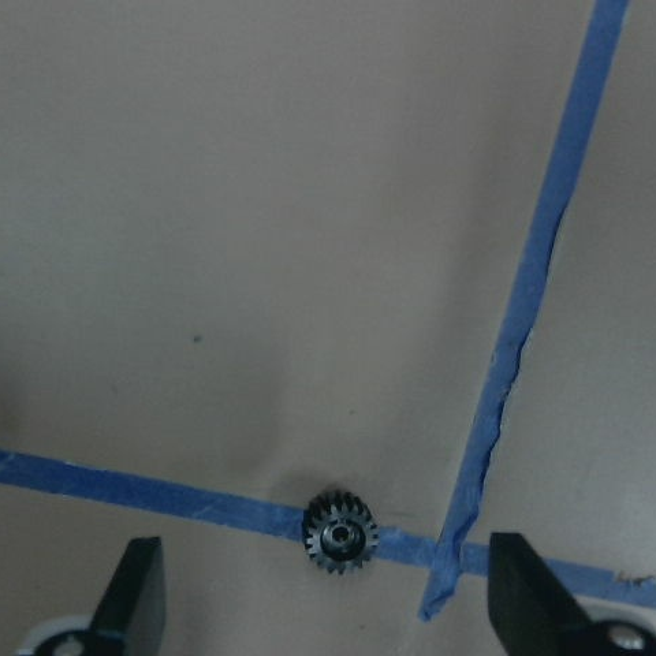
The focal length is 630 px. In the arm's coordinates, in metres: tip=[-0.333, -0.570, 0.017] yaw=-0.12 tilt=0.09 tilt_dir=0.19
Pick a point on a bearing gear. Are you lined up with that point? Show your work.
Bearing gear: at (340, 532)
Spot straight below the gripper: (308, 513)
Gap right in the picture: about 0.010 m
Gap up in the picture: about -0.006 m
Picture right, in the arm's axes = (cos(yaw), sin(yaw)) = (cos(-0.12), sin(-0.12)) = (0.993, -0.120)
Picture up, in the arm's axes = (-sin(yaw), cos(yaw)) = (0.120, 0.993)
Move = gap right * picture right + gap up * picture up = 0.010 * (0.993, -0.120) + (-0.006) * (0.120, 0.993) = (0.009, -0.007) m
Target = tip + move = (-0.333, -0.570) + (0.009, -0.007) = (-0.324, -0.577) m
Length of the move = sqrt(0.009^2 + (-0.007)^2) = 0.011 m
Lined up (within 0.02 m)? 0.011 < 0.02, so yes
